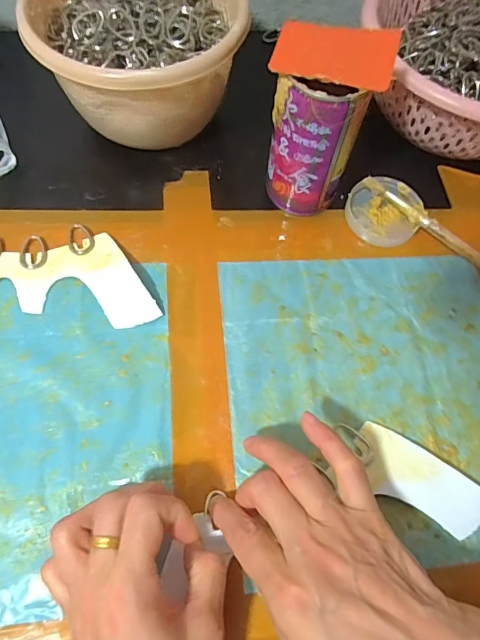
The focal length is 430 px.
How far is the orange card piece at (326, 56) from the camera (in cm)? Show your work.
Endpoints: (274, 46), (395, 62)
Actual span ~ 8.1 cm
Apparent span = sqrt((395 - 274)**2 + (62 - 46)**2) = 122 px
Depth = focal length * actual span / apparent span = 430 * 8.1 / 122 = 28.5 cm
